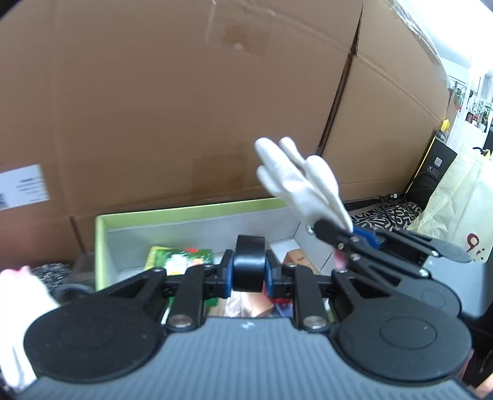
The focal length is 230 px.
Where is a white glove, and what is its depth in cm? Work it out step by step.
Pixel: (312, 193)
Endpoints: (287, 205), (325, 162)
Apparent size = sqrt((325 - 287)^2 + (205 - 162)^2) = 57 px
Actual size ≈ 5.1 cm
Distance = focal length * actual size / apparent size = 230 * 5.1 / 57 = 20.6 cm
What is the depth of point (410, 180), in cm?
64.3
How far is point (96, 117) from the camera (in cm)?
15.4
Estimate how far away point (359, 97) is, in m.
0.297
